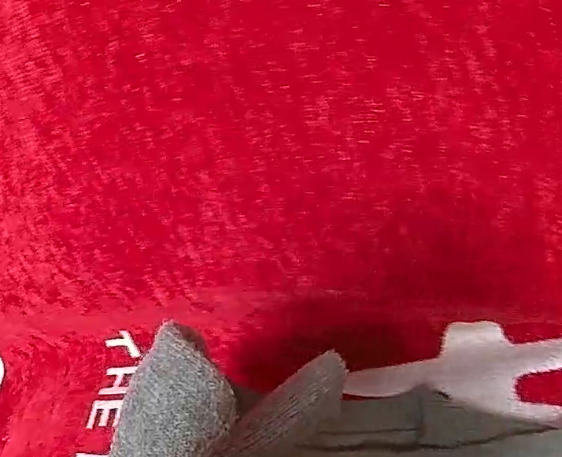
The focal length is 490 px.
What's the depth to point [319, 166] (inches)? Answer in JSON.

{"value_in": 8.0}

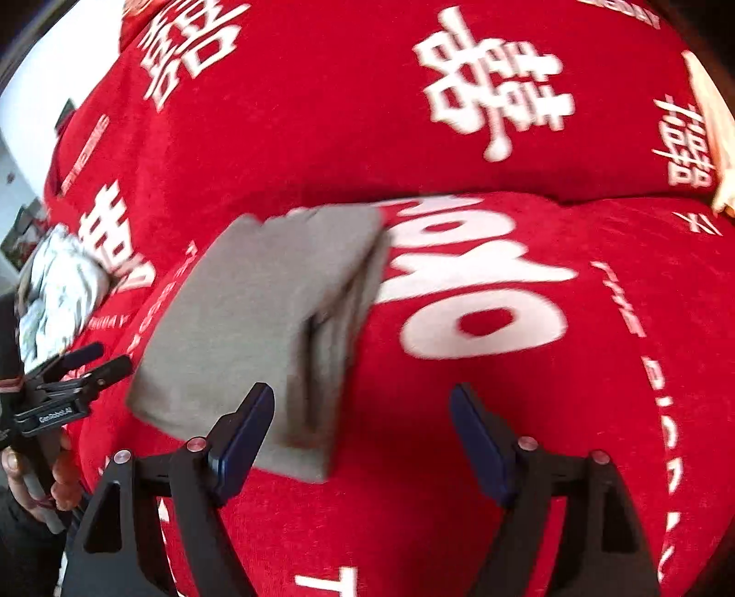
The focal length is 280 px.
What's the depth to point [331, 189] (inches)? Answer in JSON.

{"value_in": 13.6}

